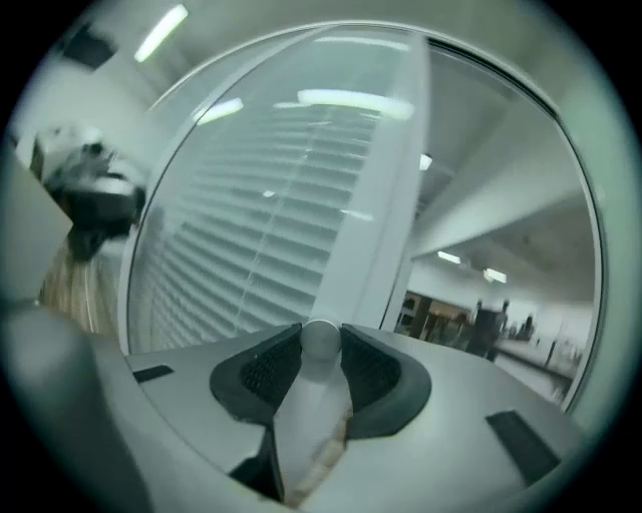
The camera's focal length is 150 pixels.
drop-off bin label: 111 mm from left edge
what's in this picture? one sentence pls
A fisheye view from a gripper facing a glass window or partition with blinds, with an office or lab-like room visible on the right.

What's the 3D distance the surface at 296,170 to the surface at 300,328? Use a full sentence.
Measured in 3D, the distance from the surface at 296,170 to the surface at 300,328 is 177 millimeters.

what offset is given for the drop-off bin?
111 mm

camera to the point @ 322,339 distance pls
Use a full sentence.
In camera coordinates, the point @ 322,339 has a depth of 110 millimeters.

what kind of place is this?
Indoors, looks like an office or lab

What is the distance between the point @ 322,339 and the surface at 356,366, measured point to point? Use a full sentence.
Measured point to point, the point @ 322,339 and the surface at 356,366 are 33 millimeters apart.

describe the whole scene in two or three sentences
The wide-angle view shows a grey gripper with dark pads at the bottom, in front of a framed glass panel with horizontal blinds. On the right there's a room with ceiling lights and what look like desks and equipment. The left side has a blurry dark object and another bright ceiling light.

